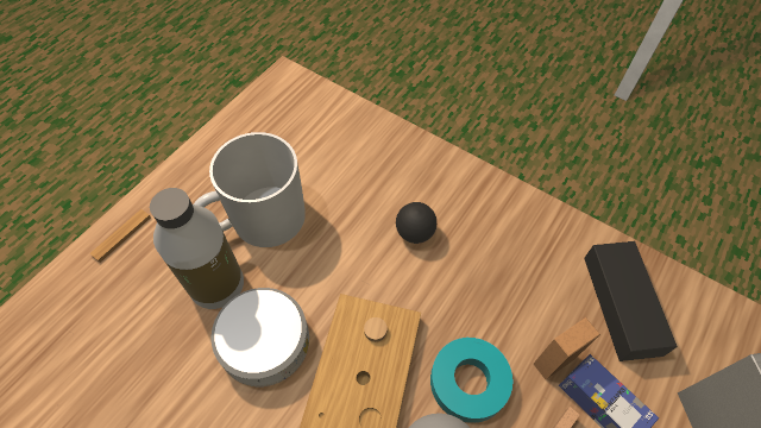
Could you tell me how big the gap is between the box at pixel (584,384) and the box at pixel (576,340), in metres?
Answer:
0.005 meters.
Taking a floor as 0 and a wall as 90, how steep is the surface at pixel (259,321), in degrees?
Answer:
0 degrees.
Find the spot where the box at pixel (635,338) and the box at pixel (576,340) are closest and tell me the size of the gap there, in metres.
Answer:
0.041 meters.
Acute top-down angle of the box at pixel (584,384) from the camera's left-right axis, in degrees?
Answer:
49 degrees.
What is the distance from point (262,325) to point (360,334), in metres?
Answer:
0.090 meters.
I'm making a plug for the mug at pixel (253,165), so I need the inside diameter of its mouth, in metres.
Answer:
0.076 meters.
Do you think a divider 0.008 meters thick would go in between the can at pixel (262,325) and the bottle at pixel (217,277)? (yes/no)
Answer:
Yes.
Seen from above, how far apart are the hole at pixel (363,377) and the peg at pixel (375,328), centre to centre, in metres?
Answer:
0.044 meters.
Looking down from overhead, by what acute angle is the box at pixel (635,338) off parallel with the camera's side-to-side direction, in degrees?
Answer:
84 degrees.
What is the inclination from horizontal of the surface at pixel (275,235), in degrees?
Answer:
88 degrees.
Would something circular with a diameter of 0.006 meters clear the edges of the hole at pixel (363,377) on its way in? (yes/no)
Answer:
Yes.
